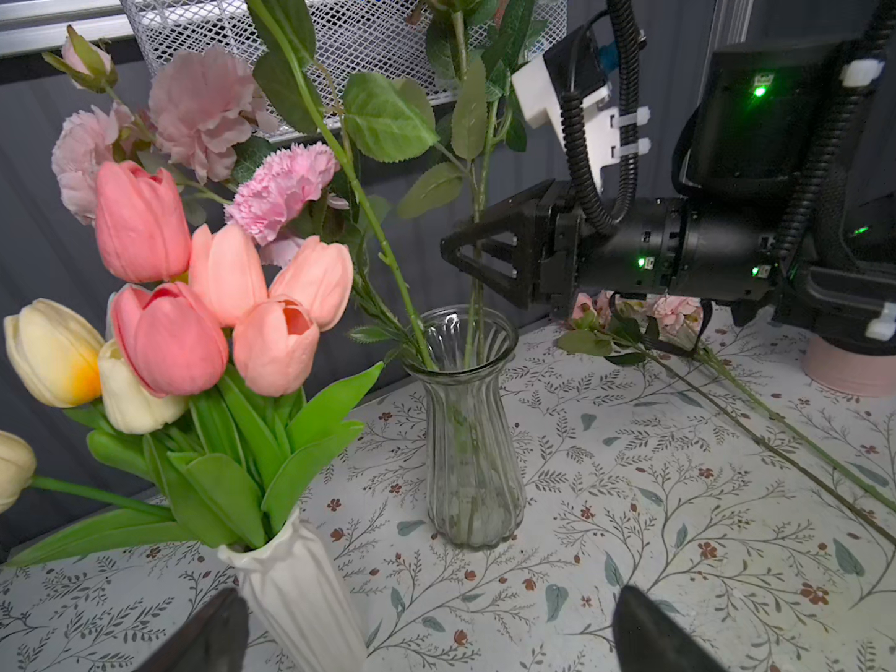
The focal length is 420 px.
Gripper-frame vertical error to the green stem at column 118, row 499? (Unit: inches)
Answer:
It's 2.4in down in the gripper's frame.
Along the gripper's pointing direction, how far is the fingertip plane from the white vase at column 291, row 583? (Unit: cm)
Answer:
11.7cm or so.
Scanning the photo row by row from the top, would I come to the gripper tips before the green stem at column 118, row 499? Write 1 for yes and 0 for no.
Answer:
0.
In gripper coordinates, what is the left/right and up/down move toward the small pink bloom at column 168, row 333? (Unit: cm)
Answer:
Shift 9.8cm to the left and 2.8cm up.
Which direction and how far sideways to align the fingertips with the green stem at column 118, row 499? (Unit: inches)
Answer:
6.1in to the left, approximately.
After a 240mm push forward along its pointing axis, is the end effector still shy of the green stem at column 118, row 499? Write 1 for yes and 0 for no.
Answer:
0
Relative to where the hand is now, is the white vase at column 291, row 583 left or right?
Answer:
The white vase at column 291, row 583? left.
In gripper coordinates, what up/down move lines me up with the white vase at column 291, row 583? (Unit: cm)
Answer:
Move the gripper 14.5cm down.
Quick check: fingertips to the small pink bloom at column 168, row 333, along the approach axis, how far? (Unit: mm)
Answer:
The small pink bloom at column 168, row 333: 84mm.
